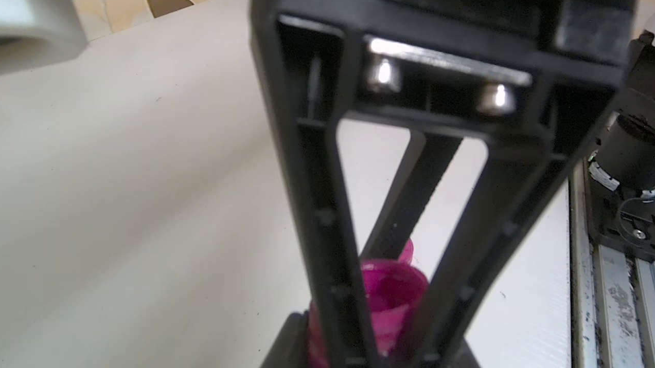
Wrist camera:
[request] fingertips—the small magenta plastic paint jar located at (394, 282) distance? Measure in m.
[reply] roughly 0.017 metres
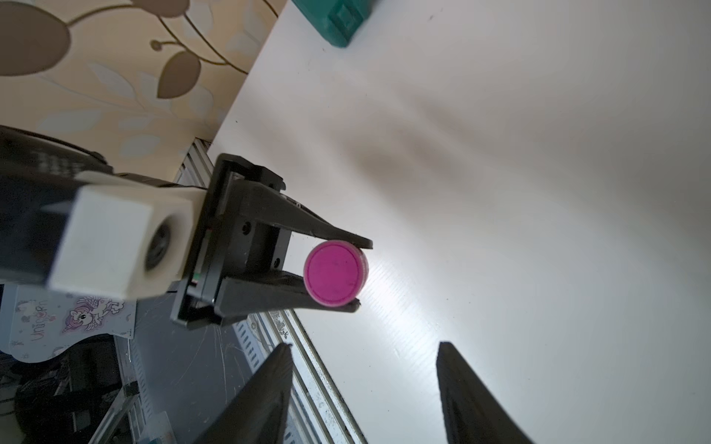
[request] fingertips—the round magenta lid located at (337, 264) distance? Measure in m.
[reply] roughly 0.062 metres
